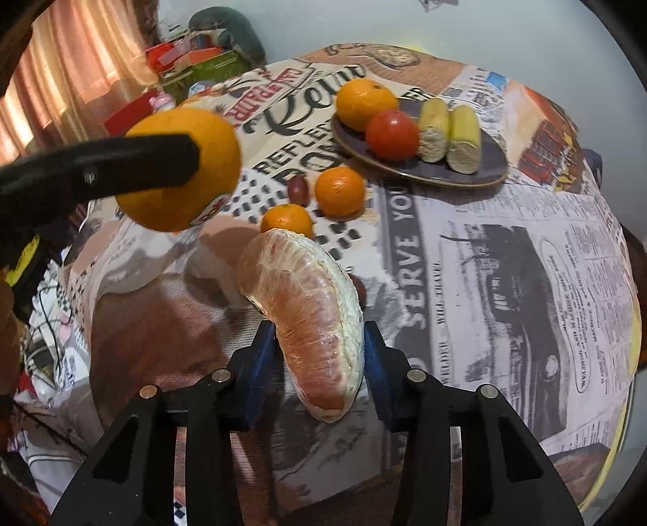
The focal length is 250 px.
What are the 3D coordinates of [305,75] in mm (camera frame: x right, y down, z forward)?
(-21, -373, 378)

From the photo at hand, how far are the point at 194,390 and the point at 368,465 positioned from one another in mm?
82

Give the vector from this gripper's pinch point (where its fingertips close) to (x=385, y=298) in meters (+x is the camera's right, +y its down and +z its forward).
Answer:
(0.038, -0.019, 0.008)

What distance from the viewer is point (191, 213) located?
0.086 metres

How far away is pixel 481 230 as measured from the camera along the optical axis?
16.2 cm

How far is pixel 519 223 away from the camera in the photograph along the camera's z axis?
16.2 centimetres

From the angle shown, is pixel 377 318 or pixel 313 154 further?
pixel 313 154

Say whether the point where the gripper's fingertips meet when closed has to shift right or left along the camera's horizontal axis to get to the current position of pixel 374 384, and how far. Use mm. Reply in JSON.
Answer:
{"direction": "right", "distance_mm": 20}

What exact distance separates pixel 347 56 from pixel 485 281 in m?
0.520

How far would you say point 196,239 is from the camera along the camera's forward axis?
0.174 m

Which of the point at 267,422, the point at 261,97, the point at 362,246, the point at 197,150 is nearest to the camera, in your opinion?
the point at 197,150

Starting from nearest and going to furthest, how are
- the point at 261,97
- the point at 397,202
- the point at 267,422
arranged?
1. the point at 267,422
2. the point at 397,202
3. the point at 261,97

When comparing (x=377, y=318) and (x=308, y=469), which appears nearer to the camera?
(x=308, y=469)

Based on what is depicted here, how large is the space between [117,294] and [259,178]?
15.8cm

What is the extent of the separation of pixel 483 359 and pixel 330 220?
5.45 inches

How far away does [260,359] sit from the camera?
8.7 cm

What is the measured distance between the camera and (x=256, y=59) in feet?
3.691

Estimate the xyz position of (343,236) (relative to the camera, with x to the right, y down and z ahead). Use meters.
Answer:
(0.019, -0.022, 0.167)

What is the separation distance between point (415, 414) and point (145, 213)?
0.117m

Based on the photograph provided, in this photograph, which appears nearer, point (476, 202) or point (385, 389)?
point (385, 389)

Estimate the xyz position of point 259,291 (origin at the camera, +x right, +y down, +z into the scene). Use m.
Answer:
(-0.028, 0.011, 0.122)

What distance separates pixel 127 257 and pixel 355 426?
0.209 m

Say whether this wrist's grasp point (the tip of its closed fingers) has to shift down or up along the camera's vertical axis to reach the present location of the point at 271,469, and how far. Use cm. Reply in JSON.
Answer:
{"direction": "down", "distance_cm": 5.2}

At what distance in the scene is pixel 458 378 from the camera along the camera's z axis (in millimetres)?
111

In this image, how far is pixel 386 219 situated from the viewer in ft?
0.565

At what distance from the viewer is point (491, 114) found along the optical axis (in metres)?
0.261

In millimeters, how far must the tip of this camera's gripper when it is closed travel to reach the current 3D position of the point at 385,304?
41
